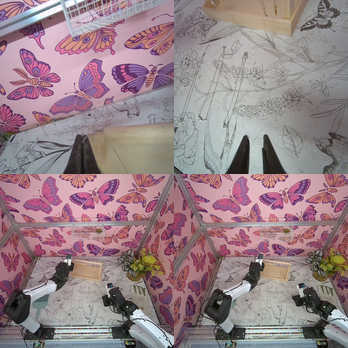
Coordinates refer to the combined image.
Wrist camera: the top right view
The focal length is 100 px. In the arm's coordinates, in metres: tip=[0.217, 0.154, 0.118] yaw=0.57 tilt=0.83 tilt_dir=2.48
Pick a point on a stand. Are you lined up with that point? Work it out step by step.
Stand: pixel (253, 16)
Where the gripper would land, going straight down: (274, 130)
Gap right in the image ≈ -0.028 m
Gap up in the image ≈ 0.239 m
Image right, in the arm's axes = (cos(yaw), sin(yaw)) = (cos(0.57), sin(0.57)) = (0.842, 0.540)
Image up, in the arm's axes = (-sin(yaw), cos(yaw)) = (-0.540, 0.842)
Move = gap right × image right + gap up × image up = -0.028 × (0.842, 0.540) + 0.239 × (-0.540, 0.842) = (-0.153, 0.186) m
New position = tip + move = (0.217, 0.154) + (-0.153, 0.186) = (0.064, 0.340) m
Length of the move = √((-0.153)² + 0.186²) = 0.241 m
Lined up (within 0.02 m)? 0.241 ≥ 0.02, so no
